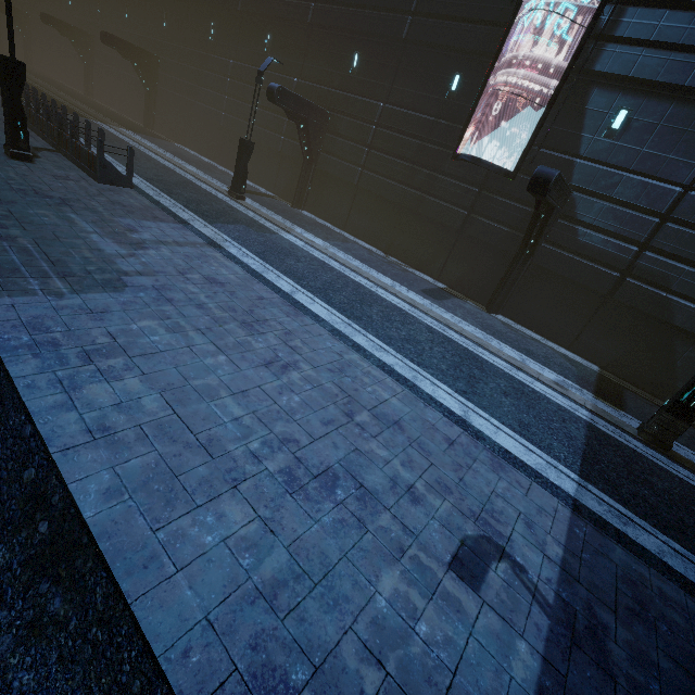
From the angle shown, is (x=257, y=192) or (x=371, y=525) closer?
(x=371, y=525)

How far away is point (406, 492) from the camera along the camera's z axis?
440cm

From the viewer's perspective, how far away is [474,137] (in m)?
13.8

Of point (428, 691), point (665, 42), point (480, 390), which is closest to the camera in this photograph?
point (428, 691)

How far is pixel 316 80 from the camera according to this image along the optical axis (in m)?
18.0

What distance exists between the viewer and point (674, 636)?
3.94 m

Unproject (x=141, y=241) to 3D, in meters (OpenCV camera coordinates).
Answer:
(-4.89, -2.52, 8.26)

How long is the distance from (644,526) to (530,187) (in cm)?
866

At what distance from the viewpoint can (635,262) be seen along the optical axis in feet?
38.1

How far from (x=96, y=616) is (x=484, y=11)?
19.1m

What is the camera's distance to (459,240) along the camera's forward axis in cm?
1508

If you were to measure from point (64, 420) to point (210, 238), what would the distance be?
770cm

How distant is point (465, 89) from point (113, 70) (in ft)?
107

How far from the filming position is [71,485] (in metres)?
3.11

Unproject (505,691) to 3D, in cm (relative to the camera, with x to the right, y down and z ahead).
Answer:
(132, 288, 291)

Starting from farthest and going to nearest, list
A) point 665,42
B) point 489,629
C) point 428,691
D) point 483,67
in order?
point 483,67 → point 665,42 → point 489,629 → point 428,691

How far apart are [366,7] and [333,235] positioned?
1004 centimetres

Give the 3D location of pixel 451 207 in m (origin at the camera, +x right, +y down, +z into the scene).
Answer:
(4.43, -5.96, 14.85)

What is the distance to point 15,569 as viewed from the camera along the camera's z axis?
300 cm

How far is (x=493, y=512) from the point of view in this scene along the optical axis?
4633 mm

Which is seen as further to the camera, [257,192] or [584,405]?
[257,192]

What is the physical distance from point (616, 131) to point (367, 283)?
9551mm

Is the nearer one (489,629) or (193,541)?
(193,541)
